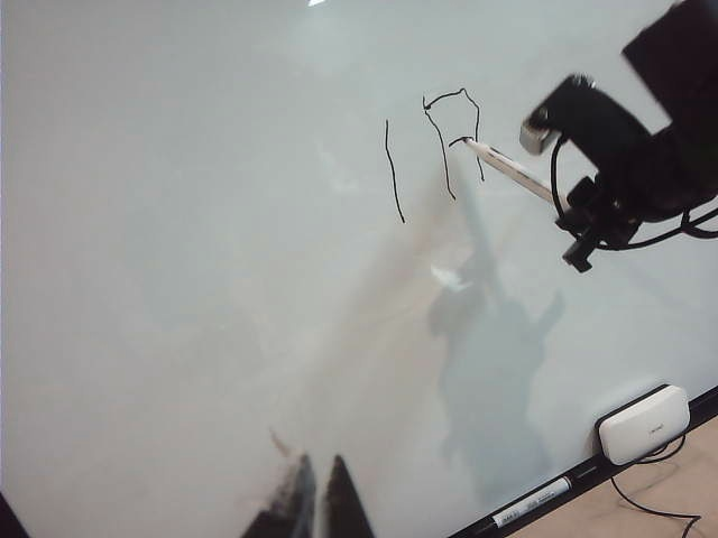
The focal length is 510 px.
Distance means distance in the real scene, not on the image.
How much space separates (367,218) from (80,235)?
10.12 inches

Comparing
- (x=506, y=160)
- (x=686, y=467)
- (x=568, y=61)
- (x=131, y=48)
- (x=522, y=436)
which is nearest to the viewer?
(x=131, y=48)

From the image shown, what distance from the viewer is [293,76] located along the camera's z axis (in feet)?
1.53

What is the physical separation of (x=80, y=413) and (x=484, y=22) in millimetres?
534

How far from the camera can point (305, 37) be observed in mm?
464

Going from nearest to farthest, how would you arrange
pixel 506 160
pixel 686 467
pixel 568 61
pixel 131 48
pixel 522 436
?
1. pixel 131 48
2. pixel 506 160
3. pixel 568 61
4. pixel 522 436
5. pixel 686 467

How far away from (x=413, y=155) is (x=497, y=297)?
0.614 feet

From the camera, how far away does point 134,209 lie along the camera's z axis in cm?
44.6

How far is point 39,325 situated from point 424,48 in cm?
43.2

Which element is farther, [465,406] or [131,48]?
[465,406]

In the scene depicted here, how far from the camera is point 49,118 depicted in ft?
1.36

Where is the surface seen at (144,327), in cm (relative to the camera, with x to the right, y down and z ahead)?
(-20.4, 5.3, 46.6)

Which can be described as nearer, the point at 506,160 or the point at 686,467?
the point at 506,160

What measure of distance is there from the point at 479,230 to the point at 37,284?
421 millimetres

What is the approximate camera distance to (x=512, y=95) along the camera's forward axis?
535mm

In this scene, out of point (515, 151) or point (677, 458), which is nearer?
point (515, 151)

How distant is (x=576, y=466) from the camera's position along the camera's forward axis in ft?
2.11

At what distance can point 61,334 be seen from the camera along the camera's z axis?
0.45 metres

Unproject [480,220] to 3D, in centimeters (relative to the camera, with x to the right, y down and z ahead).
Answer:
(12.1, -5.4, 55.0)

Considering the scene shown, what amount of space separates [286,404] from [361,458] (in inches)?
4.31

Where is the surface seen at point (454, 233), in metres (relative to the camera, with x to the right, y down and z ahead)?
(0.092, -0.039, 0.544)

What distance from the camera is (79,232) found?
1.435 feet

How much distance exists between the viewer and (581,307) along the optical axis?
0.61 m
